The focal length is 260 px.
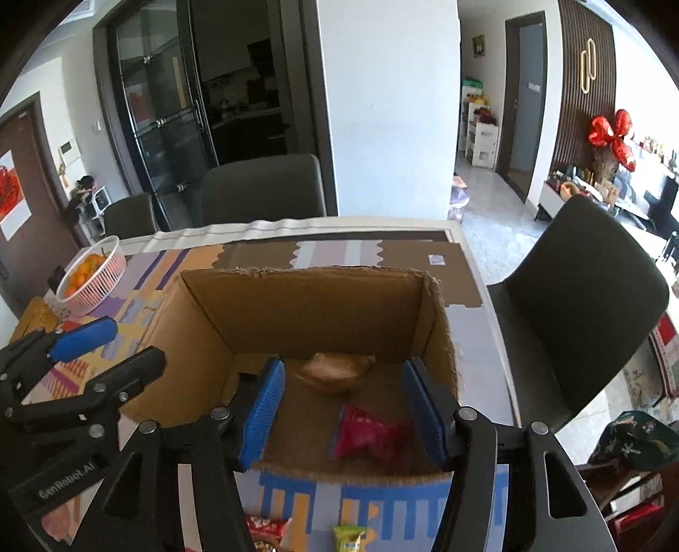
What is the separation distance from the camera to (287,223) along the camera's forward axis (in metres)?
0.56

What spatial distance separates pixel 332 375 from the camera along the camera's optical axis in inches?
10.27

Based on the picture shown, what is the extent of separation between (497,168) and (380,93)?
2653 millimetres

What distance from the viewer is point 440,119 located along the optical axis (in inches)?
37.28

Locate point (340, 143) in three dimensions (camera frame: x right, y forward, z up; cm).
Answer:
(-1.1, 110.2, 70.5)

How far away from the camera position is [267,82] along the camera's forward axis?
2.51 metres

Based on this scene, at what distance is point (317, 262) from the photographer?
0.46 metres

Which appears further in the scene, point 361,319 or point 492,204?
point 492,204

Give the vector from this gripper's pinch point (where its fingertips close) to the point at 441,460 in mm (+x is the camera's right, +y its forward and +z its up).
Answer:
(29, -66, -14)

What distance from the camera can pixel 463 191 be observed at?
5.524 ft

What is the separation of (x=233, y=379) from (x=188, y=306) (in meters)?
0.12

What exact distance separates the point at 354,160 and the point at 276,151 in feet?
7.68

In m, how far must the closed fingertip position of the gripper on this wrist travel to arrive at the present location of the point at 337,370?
0.14

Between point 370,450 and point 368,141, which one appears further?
point 368,141

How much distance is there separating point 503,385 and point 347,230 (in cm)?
40.0

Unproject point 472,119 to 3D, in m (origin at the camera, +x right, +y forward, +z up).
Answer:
(1.693, 2.584, 2.265)

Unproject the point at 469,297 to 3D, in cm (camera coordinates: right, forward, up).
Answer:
(19.6, 37.3, -0.7)

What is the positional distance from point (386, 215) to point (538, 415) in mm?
1194

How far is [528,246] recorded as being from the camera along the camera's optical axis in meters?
1.63

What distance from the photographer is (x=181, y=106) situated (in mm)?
1042

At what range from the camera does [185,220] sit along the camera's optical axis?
170.2 cm

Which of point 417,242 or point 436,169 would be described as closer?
point 417,242

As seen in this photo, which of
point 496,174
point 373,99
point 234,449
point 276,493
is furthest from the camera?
point 496,174

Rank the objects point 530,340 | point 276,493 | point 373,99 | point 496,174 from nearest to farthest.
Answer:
1. point 276,493
2. point 530,340
3. point 373,99
4. point 496,174

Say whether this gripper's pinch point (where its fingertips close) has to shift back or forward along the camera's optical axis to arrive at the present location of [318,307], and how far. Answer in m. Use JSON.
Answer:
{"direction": "forward", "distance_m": 0.104}

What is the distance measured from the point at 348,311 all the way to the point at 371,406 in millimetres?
115

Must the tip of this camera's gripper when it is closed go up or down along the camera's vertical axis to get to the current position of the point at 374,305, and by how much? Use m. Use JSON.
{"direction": "up", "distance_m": 0.025}
